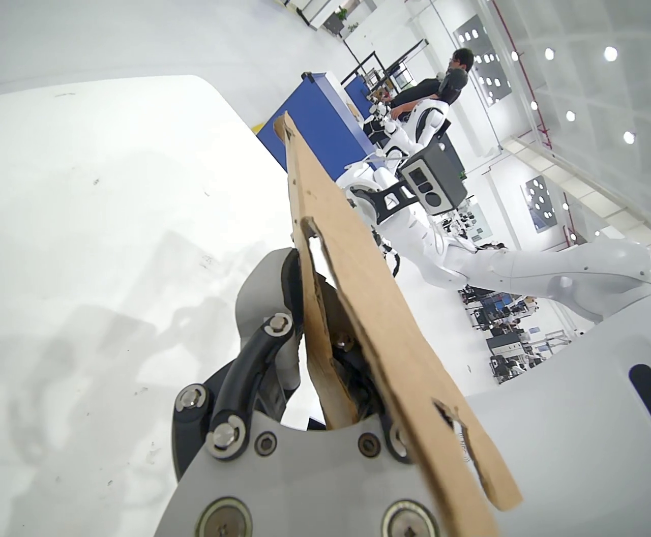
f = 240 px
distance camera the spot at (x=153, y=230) I'd say 32.5 cm.
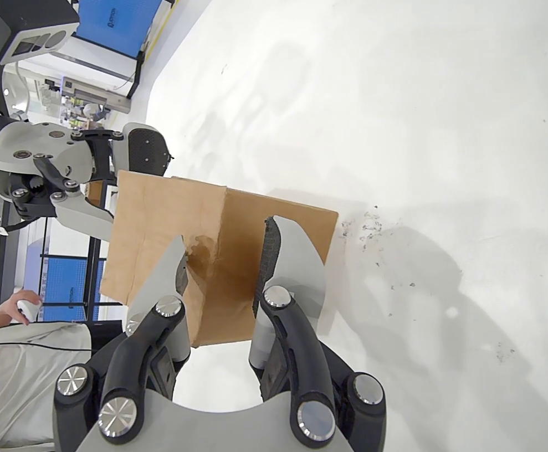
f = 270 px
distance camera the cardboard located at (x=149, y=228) I'd say 14.2 cm.
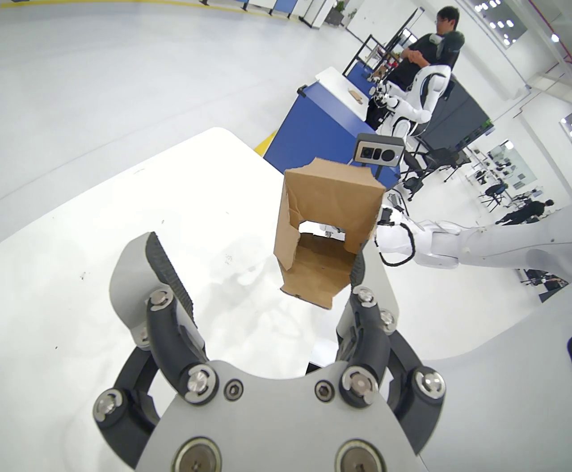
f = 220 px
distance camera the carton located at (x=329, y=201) I'd say 18.2 cm.
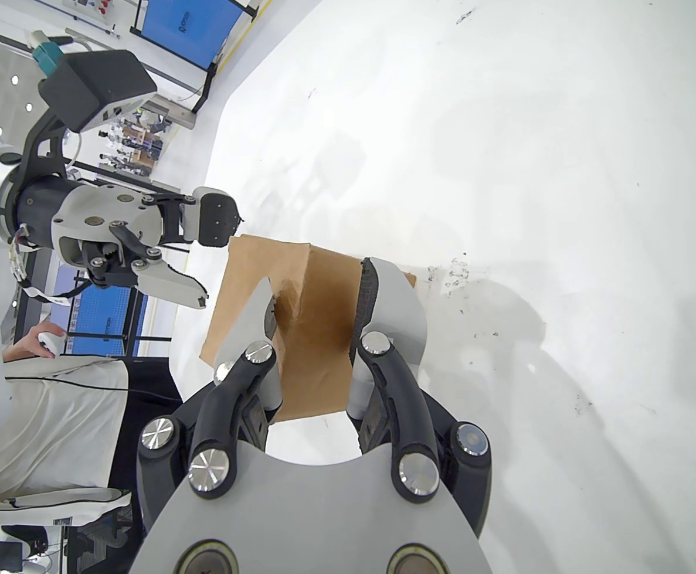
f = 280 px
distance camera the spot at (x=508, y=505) I'd say 12.1 cm.
